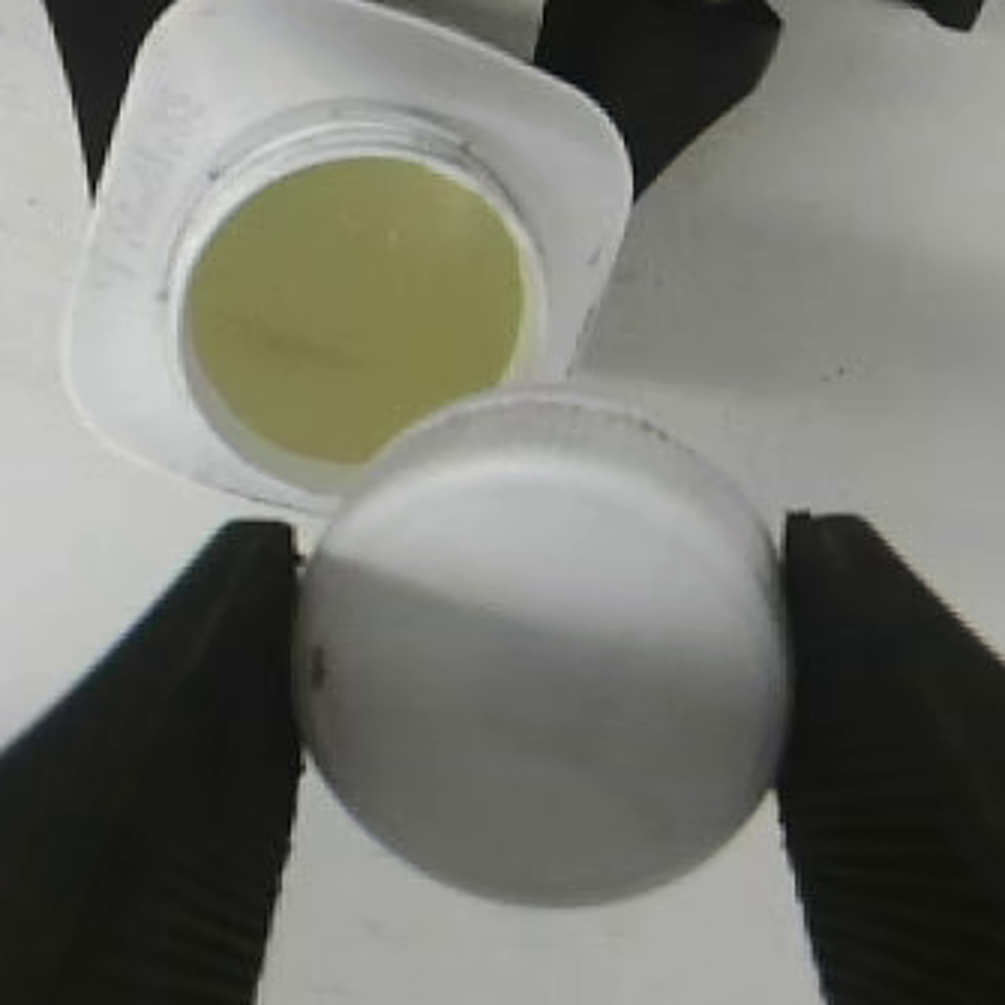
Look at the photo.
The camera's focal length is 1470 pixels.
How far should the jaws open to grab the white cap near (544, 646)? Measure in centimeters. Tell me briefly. That'd be about 3.7 cm.
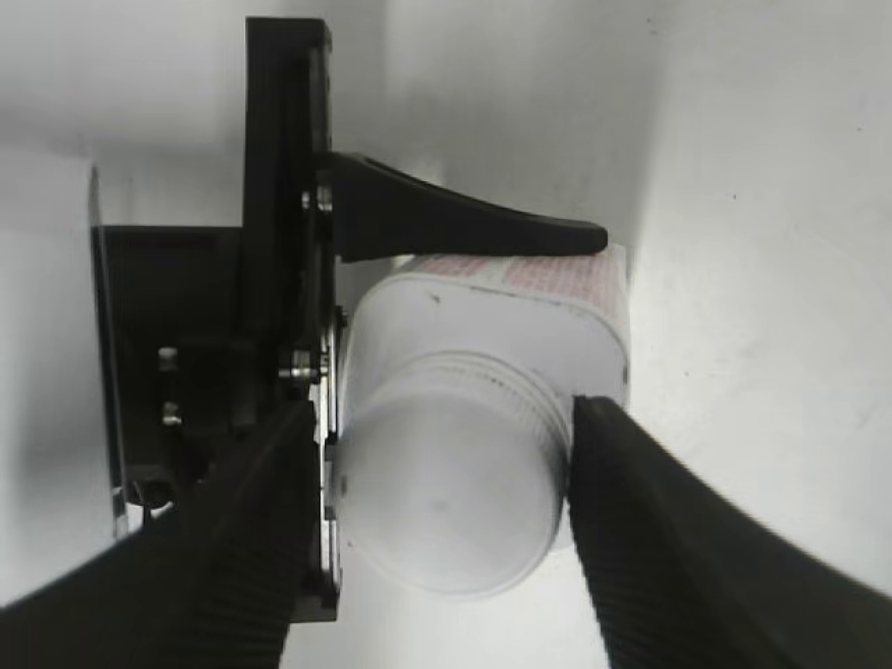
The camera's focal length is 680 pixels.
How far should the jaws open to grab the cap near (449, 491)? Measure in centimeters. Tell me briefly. That'd be about 3.8 cm.
